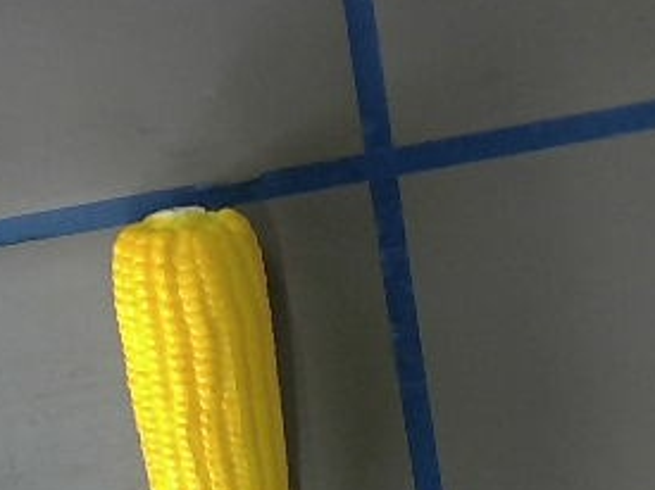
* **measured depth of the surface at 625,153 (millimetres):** 399
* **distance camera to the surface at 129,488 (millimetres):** 401
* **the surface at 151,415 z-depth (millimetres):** 357
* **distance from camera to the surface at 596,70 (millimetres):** 395
